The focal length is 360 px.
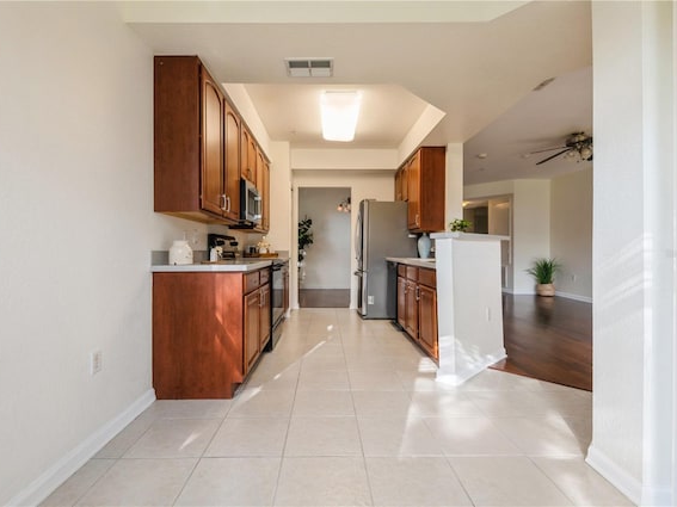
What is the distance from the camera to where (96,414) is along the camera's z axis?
173 centimetres

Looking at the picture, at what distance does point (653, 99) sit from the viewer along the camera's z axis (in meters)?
1.42

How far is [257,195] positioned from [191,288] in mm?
1847

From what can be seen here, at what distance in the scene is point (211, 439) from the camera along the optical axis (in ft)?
6.04

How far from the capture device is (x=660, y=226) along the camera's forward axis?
1408 mm

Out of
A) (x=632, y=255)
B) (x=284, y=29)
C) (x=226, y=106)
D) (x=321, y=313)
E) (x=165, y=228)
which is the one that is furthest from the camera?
(x=321, y=313)

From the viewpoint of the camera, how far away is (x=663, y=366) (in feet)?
4.57

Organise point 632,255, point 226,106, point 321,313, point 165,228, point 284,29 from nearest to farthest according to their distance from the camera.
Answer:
point 632,255, point 284,29, point 165,228, point 226,106, point 321,313

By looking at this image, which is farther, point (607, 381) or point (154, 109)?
point (154, 109)

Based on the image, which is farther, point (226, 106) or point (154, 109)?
point (226, 106)

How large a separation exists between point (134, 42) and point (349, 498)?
263 cm

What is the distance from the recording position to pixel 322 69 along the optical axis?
8.32 ft

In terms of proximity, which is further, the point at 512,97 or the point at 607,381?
the point at 512,97

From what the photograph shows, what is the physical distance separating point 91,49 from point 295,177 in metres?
4.49

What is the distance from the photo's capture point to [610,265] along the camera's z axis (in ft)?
5.22

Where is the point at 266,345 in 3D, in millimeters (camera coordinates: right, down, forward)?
(-690, 881, 3429)

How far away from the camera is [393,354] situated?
341 centimetres

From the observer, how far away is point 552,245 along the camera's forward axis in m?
8.04

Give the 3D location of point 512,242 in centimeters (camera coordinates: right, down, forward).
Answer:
(389, -24, 820)

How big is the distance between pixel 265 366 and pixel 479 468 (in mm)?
1851

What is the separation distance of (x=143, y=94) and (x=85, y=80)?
0.57m

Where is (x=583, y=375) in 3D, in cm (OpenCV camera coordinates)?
(191, 95, 289)

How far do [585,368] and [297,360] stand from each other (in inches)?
95.0
